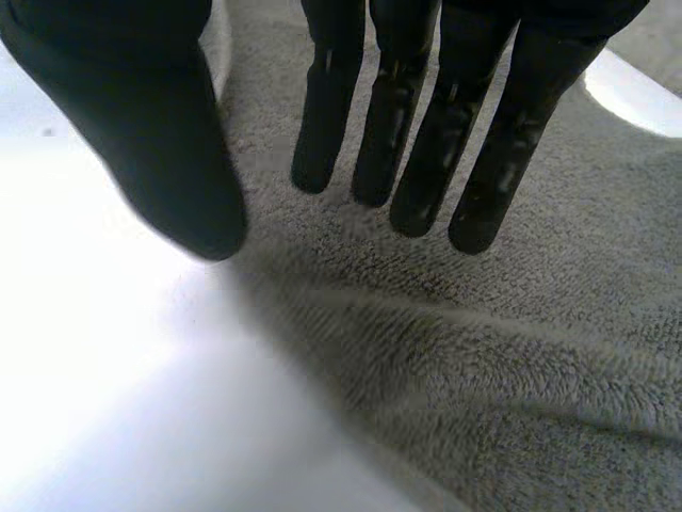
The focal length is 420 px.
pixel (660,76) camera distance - 54 cm
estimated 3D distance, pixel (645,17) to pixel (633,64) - 6 cm
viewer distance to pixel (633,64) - 56 cm
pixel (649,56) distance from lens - 55 cm
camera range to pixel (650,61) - 55 cm
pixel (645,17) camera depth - 54 cm
